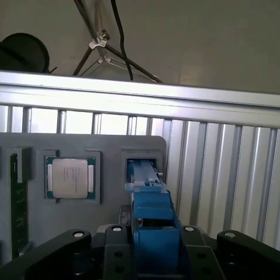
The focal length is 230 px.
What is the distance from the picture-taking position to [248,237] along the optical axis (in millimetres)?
104

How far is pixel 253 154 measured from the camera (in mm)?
276

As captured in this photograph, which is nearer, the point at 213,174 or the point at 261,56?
the point at 213,174

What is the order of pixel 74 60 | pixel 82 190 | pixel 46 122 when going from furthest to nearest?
1. pixel 74 60
2. pixel 46 122
3. pixel 82 190

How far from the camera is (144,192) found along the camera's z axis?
0.435 ft

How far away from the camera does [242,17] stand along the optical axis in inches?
42.37

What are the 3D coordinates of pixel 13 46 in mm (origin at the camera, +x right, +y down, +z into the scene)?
(-552, -410, 978)

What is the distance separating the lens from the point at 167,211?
0.115 m

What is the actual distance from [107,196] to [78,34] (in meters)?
0.989

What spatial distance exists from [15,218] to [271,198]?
28.7 cm

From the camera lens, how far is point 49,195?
0.240 meters

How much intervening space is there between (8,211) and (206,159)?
22.5cm

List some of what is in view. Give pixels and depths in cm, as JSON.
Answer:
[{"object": "square chip", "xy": [72, 178], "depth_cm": 23.6}, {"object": "blue bracket", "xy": [150, 204], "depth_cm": 12.0}]

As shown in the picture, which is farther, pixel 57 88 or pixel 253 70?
pixel 253 70

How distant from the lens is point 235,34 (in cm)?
107.2

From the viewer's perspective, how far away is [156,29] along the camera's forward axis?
1.051 m

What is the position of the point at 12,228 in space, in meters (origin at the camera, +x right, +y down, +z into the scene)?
(-0.131, 0.091, 0.227)

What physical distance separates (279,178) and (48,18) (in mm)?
1124
